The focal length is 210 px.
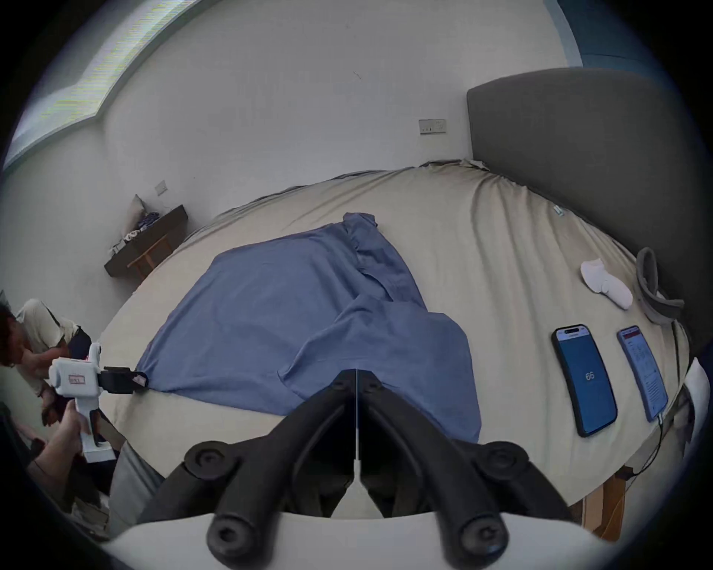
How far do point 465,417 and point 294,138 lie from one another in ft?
4.91

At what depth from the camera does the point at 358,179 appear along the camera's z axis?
3.523ft

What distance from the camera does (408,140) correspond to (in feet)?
3.54

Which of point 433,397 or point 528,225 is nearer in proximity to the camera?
point 433,397

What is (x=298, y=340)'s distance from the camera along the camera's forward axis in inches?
11.57

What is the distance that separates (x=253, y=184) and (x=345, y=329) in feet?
4.77

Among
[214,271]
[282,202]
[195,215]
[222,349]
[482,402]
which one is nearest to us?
[482,402]

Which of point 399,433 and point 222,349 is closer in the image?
point 399,433

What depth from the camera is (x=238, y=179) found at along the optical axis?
4.109ft

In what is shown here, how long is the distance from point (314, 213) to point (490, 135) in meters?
1.00

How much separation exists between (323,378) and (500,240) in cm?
42.8

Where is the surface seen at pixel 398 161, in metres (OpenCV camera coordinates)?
(0.266, -0.782, 1.176)

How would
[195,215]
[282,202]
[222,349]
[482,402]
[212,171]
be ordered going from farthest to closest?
[195,215]
[212,171]
[282,202]
[222,349]
[482,402]

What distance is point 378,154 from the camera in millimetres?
1158

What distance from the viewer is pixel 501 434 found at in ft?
0.46

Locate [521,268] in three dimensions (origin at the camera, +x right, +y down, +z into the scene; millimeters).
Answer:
(297, -31, 303)

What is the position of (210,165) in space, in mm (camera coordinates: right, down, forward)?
(-1091, -894, 1162)

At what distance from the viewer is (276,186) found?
1.30m

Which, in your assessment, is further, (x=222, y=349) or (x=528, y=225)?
(x=528, y=225)

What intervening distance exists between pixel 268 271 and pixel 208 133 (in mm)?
1450

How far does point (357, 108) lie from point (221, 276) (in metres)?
1.18

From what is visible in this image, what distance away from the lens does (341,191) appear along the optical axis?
36.52 inches

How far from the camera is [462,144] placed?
105.1 centimetres
